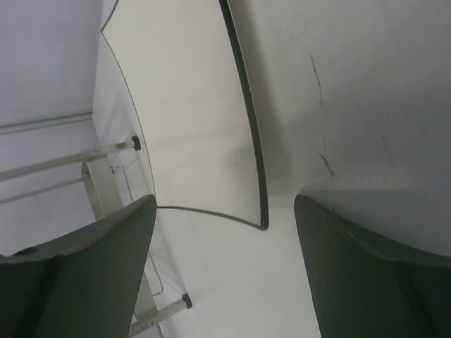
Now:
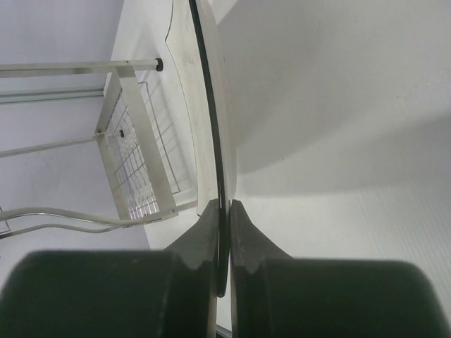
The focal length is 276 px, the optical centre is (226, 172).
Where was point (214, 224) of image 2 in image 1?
on the gripper
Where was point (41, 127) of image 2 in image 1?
[27, 160]
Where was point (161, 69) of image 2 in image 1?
[138, 148]
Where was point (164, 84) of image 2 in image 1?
[143, 165]
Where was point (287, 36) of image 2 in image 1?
[270, 248]
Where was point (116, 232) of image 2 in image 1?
hidden
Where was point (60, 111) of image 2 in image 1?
[46, 140]
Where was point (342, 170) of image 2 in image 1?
out of view
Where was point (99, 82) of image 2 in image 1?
[87, 106]
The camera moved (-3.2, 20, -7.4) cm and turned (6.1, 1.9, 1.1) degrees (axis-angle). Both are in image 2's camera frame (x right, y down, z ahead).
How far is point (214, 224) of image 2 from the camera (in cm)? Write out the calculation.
Same point in image 1: it moves with the camera, so can't triangulate
Depth by eye: about 10.4 cm
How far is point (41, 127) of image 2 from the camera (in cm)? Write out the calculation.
Same point in image 1: (27, 160)
Lens distortion: small
With the camera's turn undone = (27, 160) rotated by (-6.1, -1.9, -1.1) degrees = (12, 194)
Disparity in y = 194 - 127 = 67 px
Pixels from centre = 194 - 172 = 22 px
Depth = (focal length * move down - pixels from centre * move ahead) / disparity = (276 * 20 - 22 * (-7.4)) / 67 = (5520 - (-162.8)) / 67 = 5682.8 / 67 = 84.8 cm
